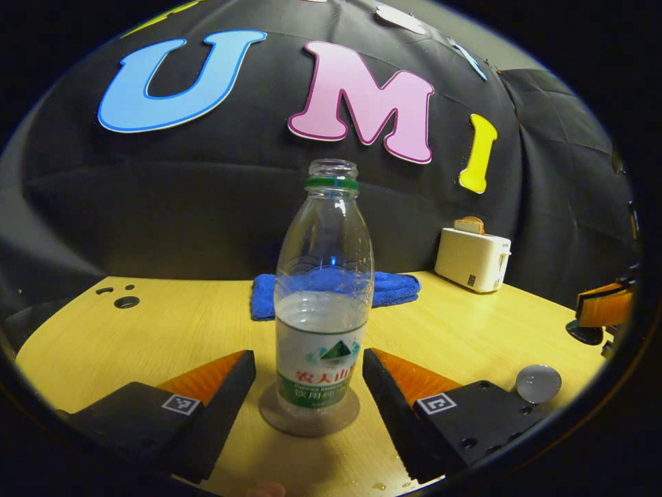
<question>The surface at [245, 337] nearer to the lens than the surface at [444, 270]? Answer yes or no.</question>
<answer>Yes</answer>
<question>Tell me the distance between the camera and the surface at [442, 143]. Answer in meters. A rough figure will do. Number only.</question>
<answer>0.48</answer>
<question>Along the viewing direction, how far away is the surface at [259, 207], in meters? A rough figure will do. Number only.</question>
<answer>0.39</answer>
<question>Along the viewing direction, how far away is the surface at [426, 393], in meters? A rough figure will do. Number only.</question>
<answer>0.08</answer>
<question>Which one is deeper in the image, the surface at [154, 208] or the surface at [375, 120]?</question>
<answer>surface at [375, 120]</answer>
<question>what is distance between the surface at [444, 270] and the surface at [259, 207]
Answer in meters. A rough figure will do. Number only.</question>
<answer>0.56</answer>
